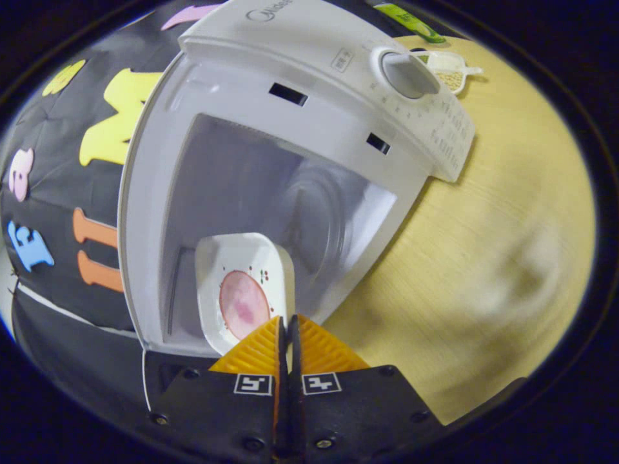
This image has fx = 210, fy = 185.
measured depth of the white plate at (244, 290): 18 centimetres
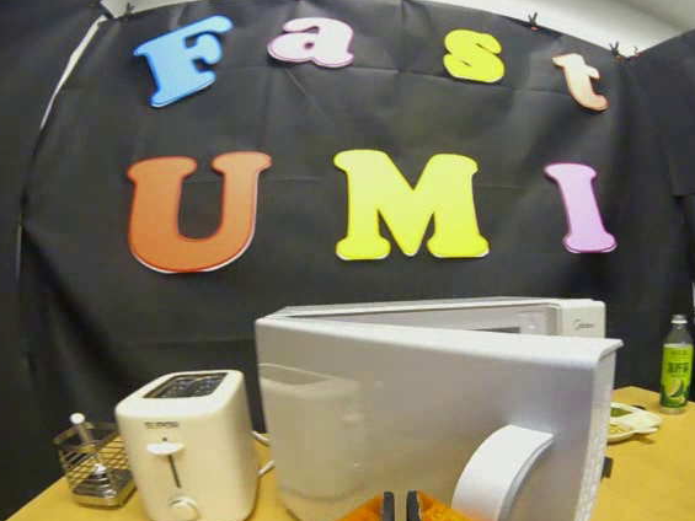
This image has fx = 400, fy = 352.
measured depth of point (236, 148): 88 centimetres
